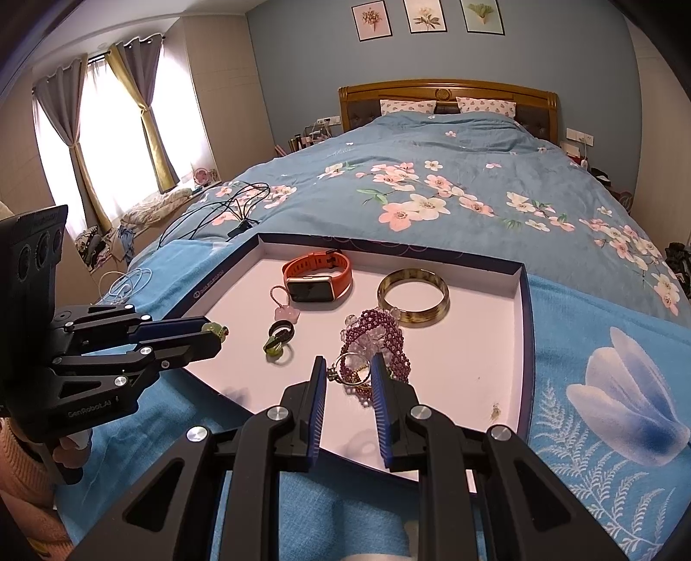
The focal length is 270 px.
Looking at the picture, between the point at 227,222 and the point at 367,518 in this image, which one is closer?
the point at 367,518

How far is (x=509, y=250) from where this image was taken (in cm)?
36.4

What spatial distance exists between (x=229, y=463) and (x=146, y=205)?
2451 millimetres

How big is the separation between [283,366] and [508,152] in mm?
1437

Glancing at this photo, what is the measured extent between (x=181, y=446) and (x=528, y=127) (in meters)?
2.172

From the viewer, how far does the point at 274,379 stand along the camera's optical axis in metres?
0.186

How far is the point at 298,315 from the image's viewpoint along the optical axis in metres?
0.230

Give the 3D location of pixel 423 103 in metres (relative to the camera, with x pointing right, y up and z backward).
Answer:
(0.562, 1.428, -1.492)

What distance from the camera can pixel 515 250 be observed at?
1.191ft

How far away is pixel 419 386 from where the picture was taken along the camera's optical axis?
164mm

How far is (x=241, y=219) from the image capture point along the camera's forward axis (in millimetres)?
742

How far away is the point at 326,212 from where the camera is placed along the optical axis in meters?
0.509

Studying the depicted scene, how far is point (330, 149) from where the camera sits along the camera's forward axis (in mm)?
1154

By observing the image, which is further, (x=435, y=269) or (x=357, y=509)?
(x=435, y=269)

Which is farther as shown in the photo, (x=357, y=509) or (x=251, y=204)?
(x=251, y=204)

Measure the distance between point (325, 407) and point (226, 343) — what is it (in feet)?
0.379

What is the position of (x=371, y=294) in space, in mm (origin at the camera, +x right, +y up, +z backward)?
(22, 4, -238)
